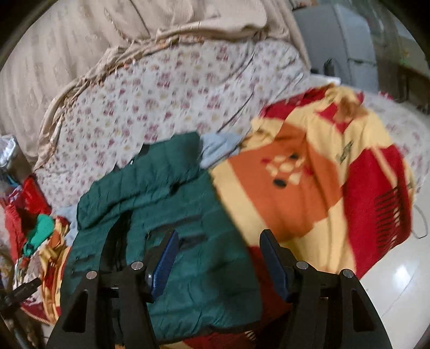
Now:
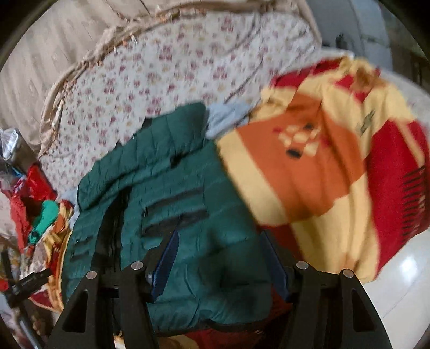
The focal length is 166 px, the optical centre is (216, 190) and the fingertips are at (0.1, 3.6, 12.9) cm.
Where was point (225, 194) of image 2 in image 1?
[220, 221]
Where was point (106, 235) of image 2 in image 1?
[109, 254]
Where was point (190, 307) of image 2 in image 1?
[194, 315]
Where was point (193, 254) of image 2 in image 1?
[195, 271]
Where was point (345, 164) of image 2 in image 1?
[324, 191]
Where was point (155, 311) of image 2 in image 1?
[162, 321]
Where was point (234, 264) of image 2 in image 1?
[230, 278]
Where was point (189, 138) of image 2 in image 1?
[186, 167]
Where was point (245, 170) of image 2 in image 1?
[237, 199]
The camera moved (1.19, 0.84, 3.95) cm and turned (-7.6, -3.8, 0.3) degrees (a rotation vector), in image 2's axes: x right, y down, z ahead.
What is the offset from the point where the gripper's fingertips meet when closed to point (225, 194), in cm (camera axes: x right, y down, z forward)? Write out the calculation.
Match in image 1: (220, 221)
Lens distortion: small
Without the rotation = (220, 221) rotated by (7.6, 3.8, -0.3) degrees = (231, 199)
Disparity in x = 231 - 225 = 6 px, too small to triangulate
Depth ≈ 21.2 cm
Right of the camera = (x - centre x) * depth / focal length = (225 - 216) * 21.2 / 166 = 1.1 cm
Down from the camera = (y - centre y) * depth / focal length = (194 - 190) * 21.2 / 166 = 0.5 cm
Offset = (right, down, depth) - fingertips = (1.1, 0.5, 21.2) - (0.1, 3.6, 12.9) = (1.0, -3.1, 8.3) cm
Between the fingers? no
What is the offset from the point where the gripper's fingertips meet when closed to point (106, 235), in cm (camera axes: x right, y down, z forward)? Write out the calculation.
Match in image 1: (109, 254)
Lens distortion: large, but it has little effect on this depth
Without the rotation = (109, 254) rotated by (7.6, 3.8, -0.3) degrees = (128, 228)
Disparity in x = 128 - 106 = 22 px
Pixels from centre = 128 - 216 = -88 px
Depth = (focal length * move right - pixels from centre * move ahead) / disparity = (166 * 1.19 - (-88) * 3.95) / 22 = (197.54 - (-347.6)) / 22 = 545.14 / 22 = 24.8 cm
Right of the camera ≈ -20.3 cm
Down from the camera ≈ 8.2 cm
Offset = (right, down, depth) - fingertips = (-20.3, 8.2, 24.8) - (0.1, 3.6, 12.9) = (-20.4, 4.6, 11.9) cm
Between the fingers? no
